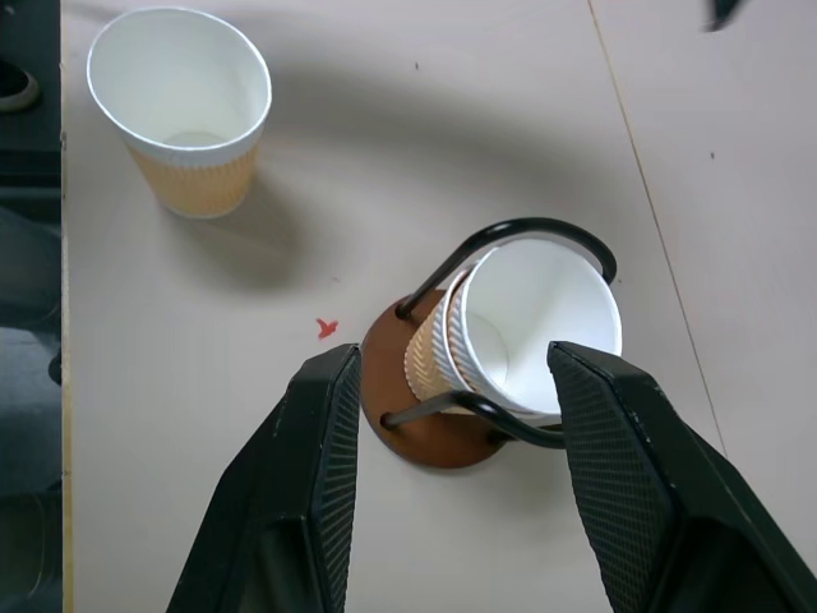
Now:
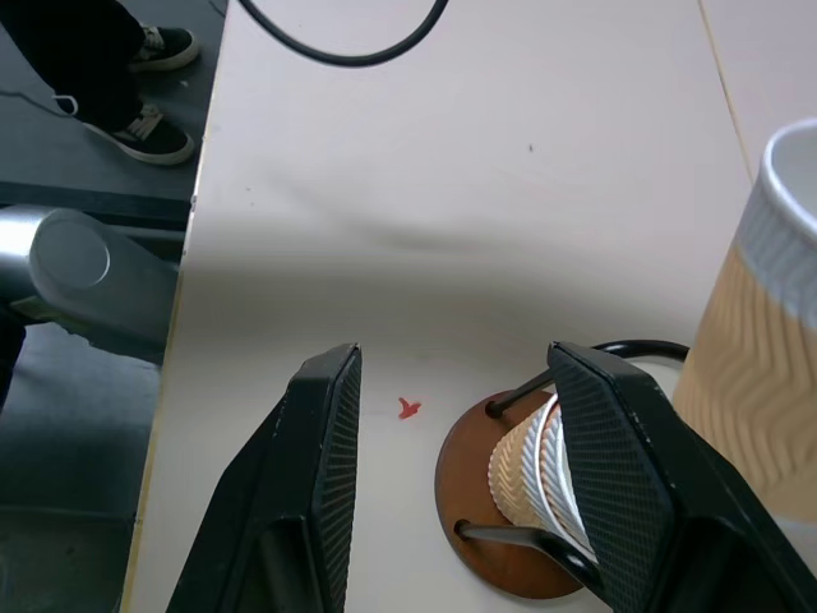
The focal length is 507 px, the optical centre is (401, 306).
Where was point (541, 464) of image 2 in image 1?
[450, 339]
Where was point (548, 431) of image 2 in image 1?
[452, 310]
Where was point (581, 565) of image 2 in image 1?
[491, 410]
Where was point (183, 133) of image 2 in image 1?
[20, 71]
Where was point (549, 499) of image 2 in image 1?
[460, 368]
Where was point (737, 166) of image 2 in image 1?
[597, 73]
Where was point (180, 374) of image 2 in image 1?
[83, 318]
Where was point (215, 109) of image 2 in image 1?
[66, 30]
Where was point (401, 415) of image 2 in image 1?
[320, 335]
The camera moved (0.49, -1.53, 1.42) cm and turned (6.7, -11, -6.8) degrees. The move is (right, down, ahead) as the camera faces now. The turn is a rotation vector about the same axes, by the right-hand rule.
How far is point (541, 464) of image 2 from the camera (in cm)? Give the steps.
Match in image 1: (450, 339)
Lens distortion: small
With the camera's turn undone = (450, 339) rotated by (-6.7, 11, 6.8) degrees = (545, 414)
Shift in y = 414 - 464 = -50 px
Pixels from centre = 414 - 306 = 108 px
Depth = (focal length · move down - pixels from centre · move ahead) / shift = (507 · (-1.53) - 108 · 1.42) / (-50) = (-775.71 - 153.36) / (-50) = -929.07 / (-50) = 18.6 cm
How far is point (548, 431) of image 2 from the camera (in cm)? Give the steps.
Match in image 1: (452, 310)
Lens distortion: small
With the camera's turn undone = (452, 310) rotated by (-6.7, 11, 6.8) degrees = (550, 383)
Shift in y = 383 - 431 = -48 px
Pixels from centre = 383 - 306 = 77 px
Depth = (focal length · move down - pixels from centre · move ahead) / shift = (507 · (-1.53) - 77 · 1.42) / (-48) = (-775.71 - 109.34) / (-48) = -885.05 / (-48) = 18.4 cm
